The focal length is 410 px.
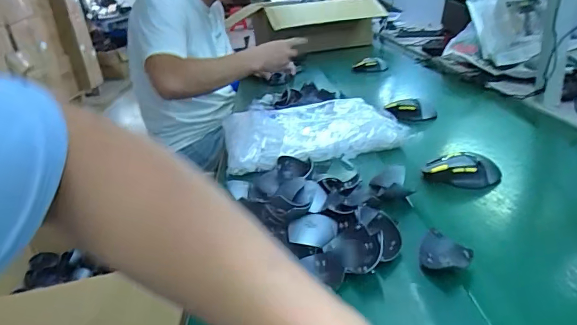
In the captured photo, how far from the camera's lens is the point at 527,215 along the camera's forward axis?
958 mm

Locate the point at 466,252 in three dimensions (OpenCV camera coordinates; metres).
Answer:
(0.204, 0.103, 0.473)

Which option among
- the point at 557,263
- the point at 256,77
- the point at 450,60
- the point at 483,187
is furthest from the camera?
the point at 256,77

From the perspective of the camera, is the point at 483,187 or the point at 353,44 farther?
the point at 353,44

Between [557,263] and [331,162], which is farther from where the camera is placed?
[557,263]

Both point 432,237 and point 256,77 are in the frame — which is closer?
point 432,237

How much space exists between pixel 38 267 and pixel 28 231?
90.8cm

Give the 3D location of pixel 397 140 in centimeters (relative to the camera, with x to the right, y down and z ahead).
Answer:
(20.4, -4.0, 77.1)

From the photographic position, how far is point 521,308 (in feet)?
3.329

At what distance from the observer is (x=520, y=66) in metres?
1.086

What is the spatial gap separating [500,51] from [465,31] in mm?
132

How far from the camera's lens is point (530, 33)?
1.184 metres

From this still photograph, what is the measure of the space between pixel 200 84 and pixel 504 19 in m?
0.898

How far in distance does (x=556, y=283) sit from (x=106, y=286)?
0.979 metres

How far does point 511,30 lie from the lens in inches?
47.86

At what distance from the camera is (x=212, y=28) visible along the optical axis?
1.407 meters

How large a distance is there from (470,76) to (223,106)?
0.771 meters

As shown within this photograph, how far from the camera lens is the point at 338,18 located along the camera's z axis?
64.32 inches

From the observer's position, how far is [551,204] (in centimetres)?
92.8

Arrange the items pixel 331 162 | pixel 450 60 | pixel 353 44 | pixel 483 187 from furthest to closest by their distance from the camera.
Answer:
pixel 353 44
pixel 450 60
pixel 331 162
pixel 483 187

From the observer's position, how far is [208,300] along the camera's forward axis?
0.797ft

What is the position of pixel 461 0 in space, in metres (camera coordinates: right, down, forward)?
(0.526, -0.494, 1.255)

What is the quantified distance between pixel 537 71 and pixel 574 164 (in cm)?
24.9
